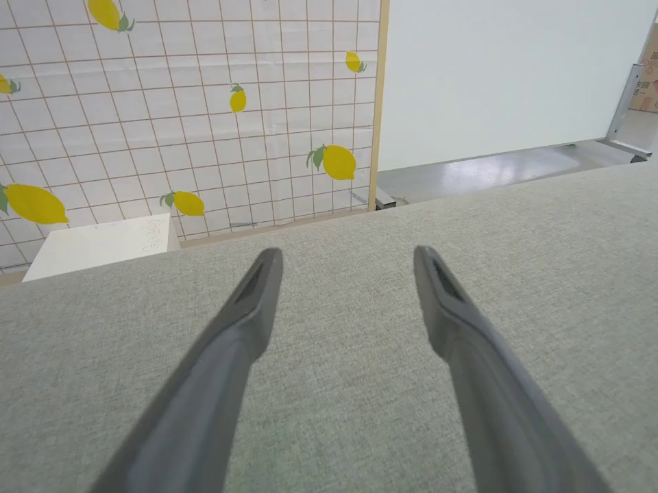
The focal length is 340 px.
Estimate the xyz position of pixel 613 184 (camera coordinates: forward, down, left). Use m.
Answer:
(0.334, -0.064, -0.292)

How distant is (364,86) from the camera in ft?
2.288

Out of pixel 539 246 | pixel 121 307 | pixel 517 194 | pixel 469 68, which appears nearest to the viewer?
pixel 121 307

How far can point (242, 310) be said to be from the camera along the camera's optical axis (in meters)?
0.090

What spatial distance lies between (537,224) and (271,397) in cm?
23.4

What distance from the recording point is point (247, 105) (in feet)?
2.108

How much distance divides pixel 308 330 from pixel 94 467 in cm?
9.6

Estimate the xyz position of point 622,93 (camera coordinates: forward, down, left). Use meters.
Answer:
(1.237, -0.595, -1.140)

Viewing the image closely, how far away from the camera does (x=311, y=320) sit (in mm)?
176

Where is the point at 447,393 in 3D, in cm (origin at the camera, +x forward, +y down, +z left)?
(13.9, 6.0, -4.8)

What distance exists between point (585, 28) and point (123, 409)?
1477 millimetres

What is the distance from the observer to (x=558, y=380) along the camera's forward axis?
0.143m

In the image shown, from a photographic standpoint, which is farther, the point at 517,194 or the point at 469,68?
the point at 469,68

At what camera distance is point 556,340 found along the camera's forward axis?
161 mm

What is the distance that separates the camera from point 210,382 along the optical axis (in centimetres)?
7.2

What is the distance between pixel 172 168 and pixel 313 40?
36.6 cm

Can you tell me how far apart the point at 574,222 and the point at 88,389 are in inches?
12.98

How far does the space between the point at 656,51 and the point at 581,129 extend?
1.272m

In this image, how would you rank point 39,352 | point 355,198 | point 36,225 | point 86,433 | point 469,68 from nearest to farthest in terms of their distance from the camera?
point 86,433, point 39,352, point 36,225, point 355,198, point 469,68

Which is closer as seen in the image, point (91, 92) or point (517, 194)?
point (517, 194)

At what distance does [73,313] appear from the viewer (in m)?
0.188

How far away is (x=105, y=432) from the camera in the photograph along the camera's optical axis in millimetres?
129

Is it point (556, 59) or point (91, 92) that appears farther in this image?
point (556, 59)
